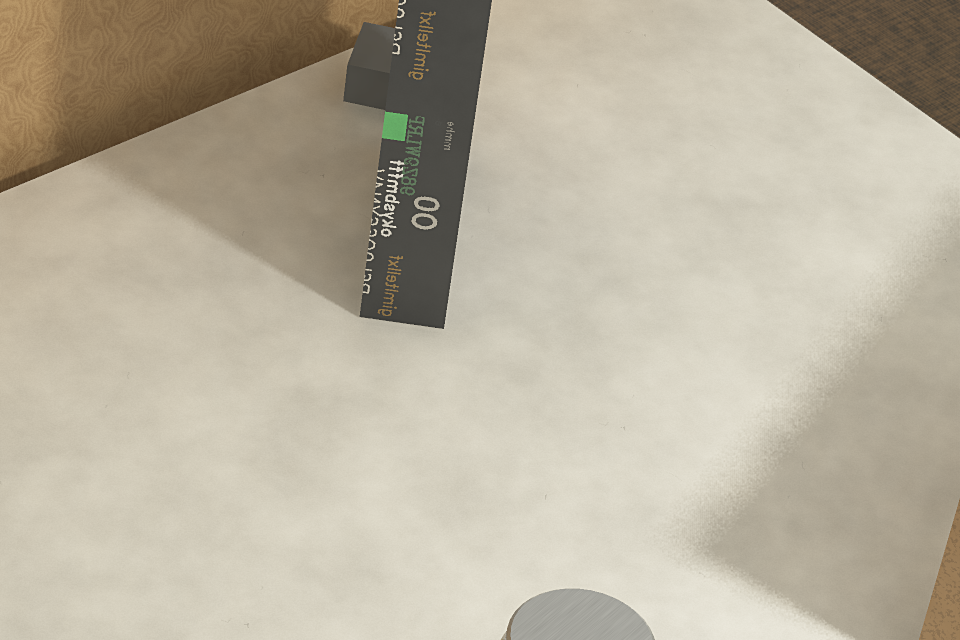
- point <375, 213> depth (from camera) (meters): 2.03
- depth reading for point <953, 595> (meters): 1.86
- farther from viewpoint point <564, 636> vs point <404, 245>: point <404, 245>
- point <953, 595> / point <564, 636> distance (meters): 0.24
- distance from camera to point <363, 59> (meters): 2.24
- lens-to-point <446, 154> distance (meters): 2.00
